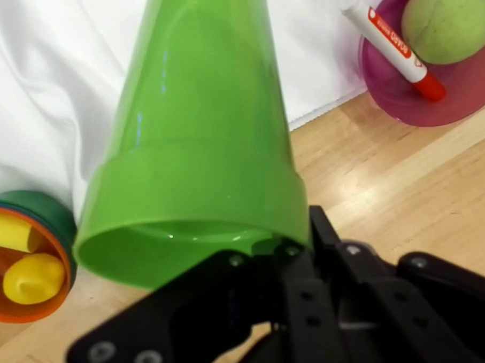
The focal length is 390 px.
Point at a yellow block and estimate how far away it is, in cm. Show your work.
Pixel: (10, 234)
Endpoints: (9, 248), (16, 217)
Size in pixels = √((16 - 9)² + (248 - 217)²) = 32 px
Actual size ≈ 2.8 cm
Distance = focal length · actual size / size in pixels = 390 · 2.8 / 32 = 34.1 cm
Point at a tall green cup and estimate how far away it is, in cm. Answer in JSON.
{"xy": [196, 194], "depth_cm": 11.1}
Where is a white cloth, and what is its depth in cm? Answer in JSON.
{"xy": [8, 65], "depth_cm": 33.5}
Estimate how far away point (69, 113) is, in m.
0.35
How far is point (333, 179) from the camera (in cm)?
38.8
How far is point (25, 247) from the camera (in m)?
0.34
